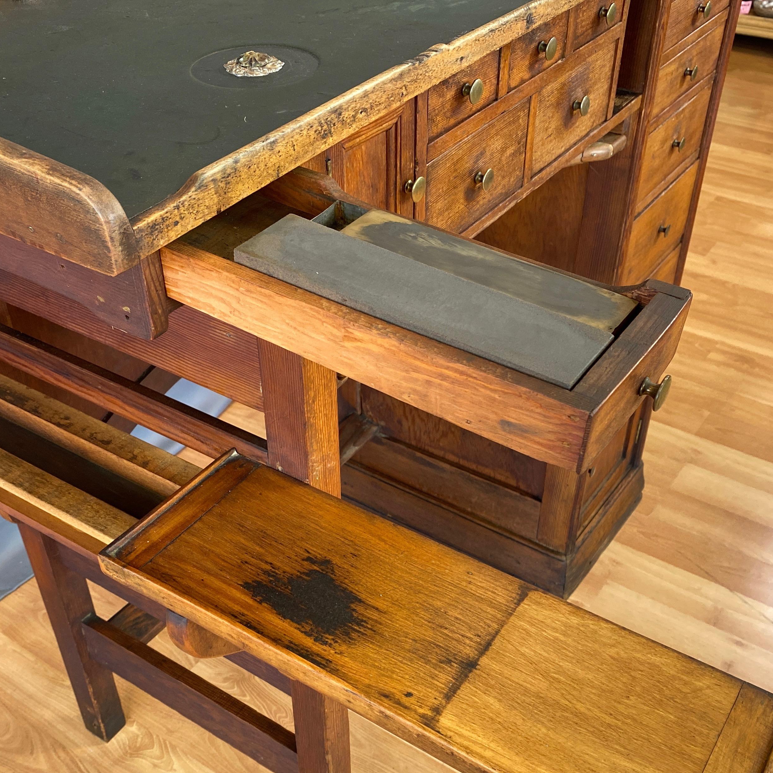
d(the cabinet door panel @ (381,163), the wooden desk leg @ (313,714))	1.9 ft
